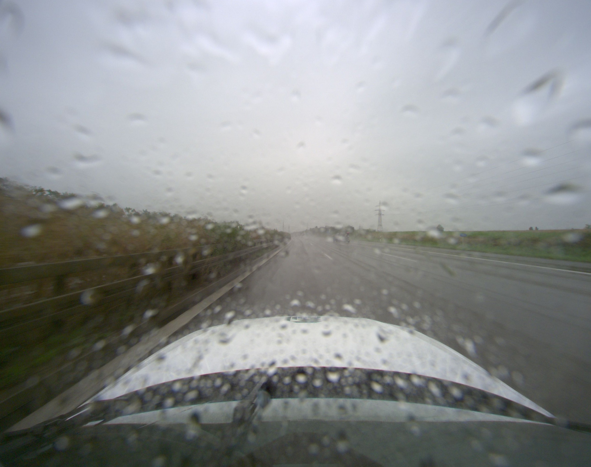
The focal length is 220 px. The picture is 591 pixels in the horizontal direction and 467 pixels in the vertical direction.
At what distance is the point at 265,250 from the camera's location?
17783 millimetres

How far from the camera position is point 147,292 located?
4.96 metres

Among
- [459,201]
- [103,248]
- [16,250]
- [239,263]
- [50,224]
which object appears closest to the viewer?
[16,250]

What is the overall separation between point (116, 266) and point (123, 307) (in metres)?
0.82

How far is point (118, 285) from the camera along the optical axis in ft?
12.4

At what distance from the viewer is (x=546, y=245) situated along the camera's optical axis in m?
15.1

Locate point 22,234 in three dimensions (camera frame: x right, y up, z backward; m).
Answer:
(-3.79, -0.03, -3.03)

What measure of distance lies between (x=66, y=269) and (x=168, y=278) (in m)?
2.06

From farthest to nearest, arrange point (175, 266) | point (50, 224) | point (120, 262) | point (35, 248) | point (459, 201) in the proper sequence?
point (459, 201)
point (175, 266)
point (120, 262)
point (50, 224)
point (35, 248)

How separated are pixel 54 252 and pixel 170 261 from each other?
8.30 ft

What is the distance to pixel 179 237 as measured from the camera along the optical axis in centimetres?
643

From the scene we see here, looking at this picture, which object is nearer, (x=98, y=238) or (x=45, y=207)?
(x=45, y=207)

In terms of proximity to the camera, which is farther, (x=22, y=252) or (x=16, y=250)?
(x=22, y=252)

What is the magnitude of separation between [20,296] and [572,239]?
78.7 ft

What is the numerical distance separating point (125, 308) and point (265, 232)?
60.1ft

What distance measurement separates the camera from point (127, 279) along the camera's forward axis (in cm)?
417

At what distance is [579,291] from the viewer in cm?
553

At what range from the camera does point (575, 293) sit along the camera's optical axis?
17.1 feet

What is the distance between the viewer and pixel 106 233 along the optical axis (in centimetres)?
427

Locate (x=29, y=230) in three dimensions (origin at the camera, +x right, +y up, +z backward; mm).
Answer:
(-3605, 19, -2945)

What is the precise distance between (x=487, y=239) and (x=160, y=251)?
85.3ft

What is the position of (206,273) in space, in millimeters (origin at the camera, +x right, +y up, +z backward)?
(-2793, -1214, -6606)

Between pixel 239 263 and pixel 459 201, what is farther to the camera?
pixel 459 201
